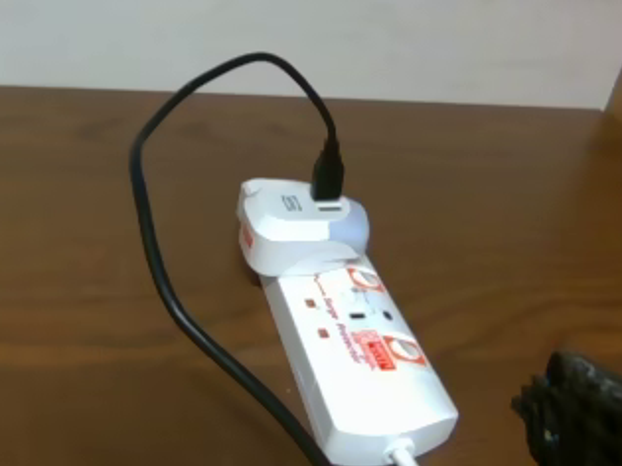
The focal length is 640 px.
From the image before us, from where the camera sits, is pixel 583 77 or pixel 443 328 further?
pixel 583 77

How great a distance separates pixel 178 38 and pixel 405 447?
1.397 ft

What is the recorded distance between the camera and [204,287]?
37.8cm

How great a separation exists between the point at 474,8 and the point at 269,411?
0.49 meters

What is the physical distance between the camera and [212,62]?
603 millimetres

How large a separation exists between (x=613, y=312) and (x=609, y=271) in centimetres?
4.9

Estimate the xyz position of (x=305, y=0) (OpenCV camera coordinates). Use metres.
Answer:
(-0.006, -0.218, 0.596)

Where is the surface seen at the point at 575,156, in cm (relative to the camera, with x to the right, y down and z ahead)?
(23.9, -7.2, 63.8)

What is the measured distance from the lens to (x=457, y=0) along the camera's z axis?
642 mm

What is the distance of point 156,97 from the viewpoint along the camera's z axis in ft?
1.94

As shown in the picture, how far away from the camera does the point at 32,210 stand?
0.41 m

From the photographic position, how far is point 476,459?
321 mm

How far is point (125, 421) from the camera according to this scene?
0.29m

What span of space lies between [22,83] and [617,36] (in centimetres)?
61.0

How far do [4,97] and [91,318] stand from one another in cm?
30.5

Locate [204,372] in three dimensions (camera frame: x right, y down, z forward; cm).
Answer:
(-5.5, 7.0, 32.5)

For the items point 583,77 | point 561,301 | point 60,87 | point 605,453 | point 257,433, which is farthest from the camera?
point 583,77

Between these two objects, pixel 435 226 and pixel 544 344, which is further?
pixel 435 226

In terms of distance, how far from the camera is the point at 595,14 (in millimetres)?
697

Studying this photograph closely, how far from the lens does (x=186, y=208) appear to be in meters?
0.44

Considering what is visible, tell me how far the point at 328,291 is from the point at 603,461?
0.27 meters

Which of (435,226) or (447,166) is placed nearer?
(435,226)

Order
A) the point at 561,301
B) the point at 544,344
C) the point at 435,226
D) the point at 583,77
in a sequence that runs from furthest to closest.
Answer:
1. the point at 583,77
2. the point at 435,226
3. the point at 561,301
4. the point at 544,344
